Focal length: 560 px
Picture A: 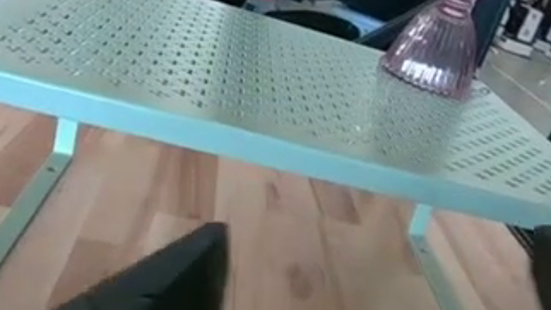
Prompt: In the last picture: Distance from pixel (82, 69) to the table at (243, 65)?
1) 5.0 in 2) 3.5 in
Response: 2)

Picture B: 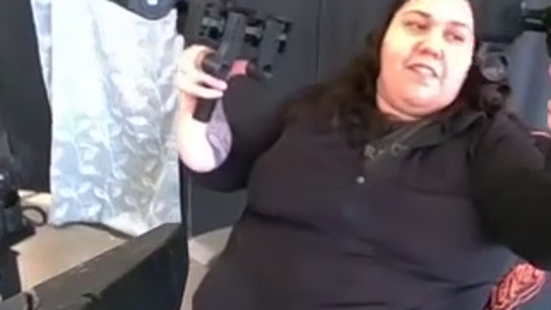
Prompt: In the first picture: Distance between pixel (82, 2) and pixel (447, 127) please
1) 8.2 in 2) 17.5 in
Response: 1)

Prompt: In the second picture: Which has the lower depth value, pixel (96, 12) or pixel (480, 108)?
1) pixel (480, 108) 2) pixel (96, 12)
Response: 1)

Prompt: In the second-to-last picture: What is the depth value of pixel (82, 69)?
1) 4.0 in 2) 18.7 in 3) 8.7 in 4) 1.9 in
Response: 3)

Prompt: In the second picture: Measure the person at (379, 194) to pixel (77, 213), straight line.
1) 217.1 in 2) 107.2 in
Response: 2)

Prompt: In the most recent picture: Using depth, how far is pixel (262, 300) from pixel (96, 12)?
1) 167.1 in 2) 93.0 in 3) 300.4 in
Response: 2)

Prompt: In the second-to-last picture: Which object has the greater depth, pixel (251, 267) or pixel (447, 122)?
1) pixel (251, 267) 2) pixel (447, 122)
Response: 1)

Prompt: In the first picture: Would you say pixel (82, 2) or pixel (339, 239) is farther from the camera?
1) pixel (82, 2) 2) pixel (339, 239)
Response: 2)

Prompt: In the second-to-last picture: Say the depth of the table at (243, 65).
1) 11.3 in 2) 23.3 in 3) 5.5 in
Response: 1)

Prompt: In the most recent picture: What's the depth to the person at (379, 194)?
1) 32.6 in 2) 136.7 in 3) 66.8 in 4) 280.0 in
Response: 1)

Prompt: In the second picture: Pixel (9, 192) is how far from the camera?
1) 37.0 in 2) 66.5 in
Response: 1)

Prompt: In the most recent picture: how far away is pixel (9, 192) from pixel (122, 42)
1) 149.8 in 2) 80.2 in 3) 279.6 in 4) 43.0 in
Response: 2)

